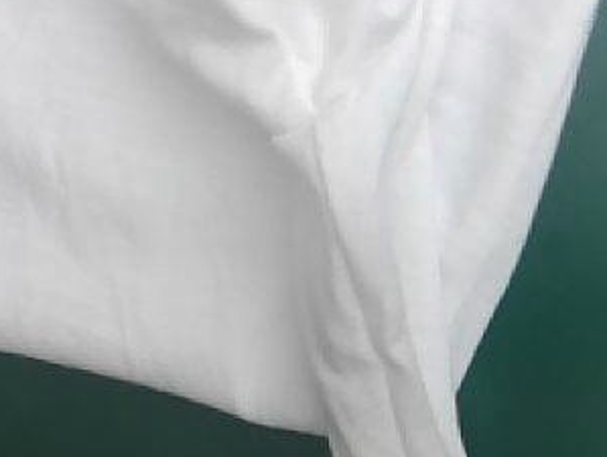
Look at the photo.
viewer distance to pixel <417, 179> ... 7 inches
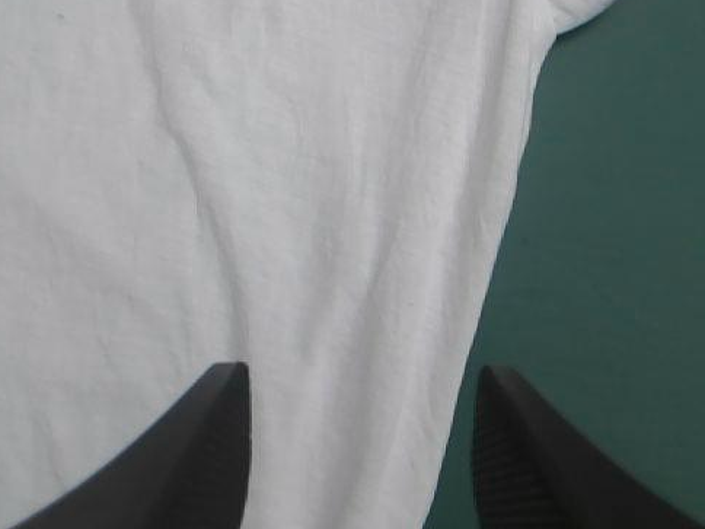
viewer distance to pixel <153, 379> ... 11 inches
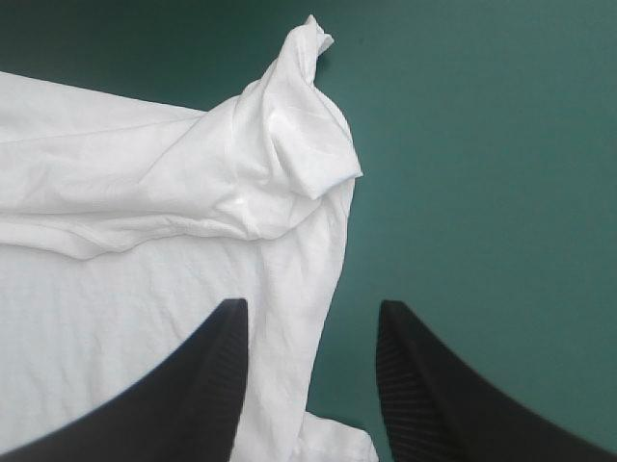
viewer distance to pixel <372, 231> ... 15 inches
